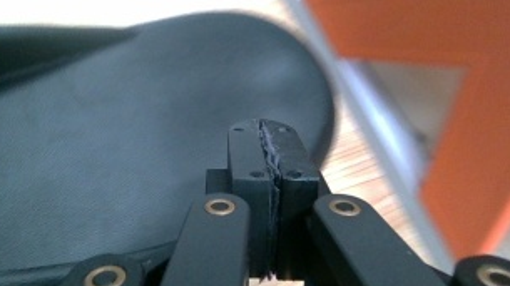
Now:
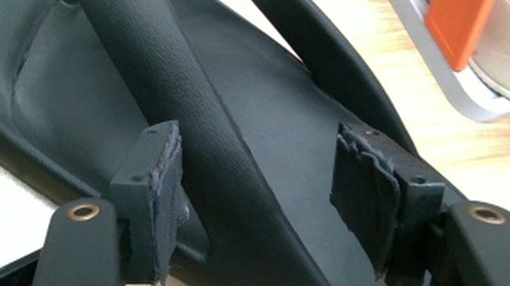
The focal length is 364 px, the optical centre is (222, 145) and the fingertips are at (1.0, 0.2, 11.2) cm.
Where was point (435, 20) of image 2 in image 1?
[433, 195]
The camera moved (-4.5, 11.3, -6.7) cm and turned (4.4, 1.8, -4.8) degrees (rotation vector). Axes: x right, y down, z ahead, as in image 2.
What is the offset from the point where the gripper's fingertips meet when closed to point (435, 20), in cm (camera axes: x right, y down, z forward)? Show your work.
Match in image 1: (433, 195)
Lens distortion: small
With the camera's turn undone = (433, 195) rotated by (-4.4, -1.8, 4.8) degrees = (415, 240)
Parallax in y = 240 - 20 = 220 px
Pixels from centre = 240 - 145 = 95 px
Depth = (focal length × move down - pixels from centre × move ahead) / parallax = (364 × 11.3 - 95 × (-6.7)) / 220 = (4113.2 - (-636.5)) / 220 = 4749.7 / 220 = 21.6 cm
Right of the camera ≈ 12.8 cm
Down from the camera ≈ -7.5 cm
Offset = (right, down, depth) - fingertips = (12.8, -7.5, 21.6) - (1.0, 0.2, 11.2) = (11.8, -7.7, 10.4) cm
Is that point where the fingertips would close? no
